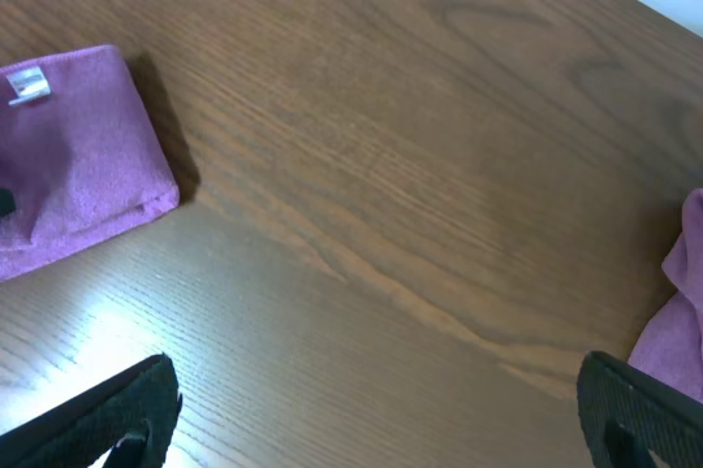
Lining up the fingers on the purple cloth @ x=67, y=148 means moving them 21 cm left and 0 cm up.
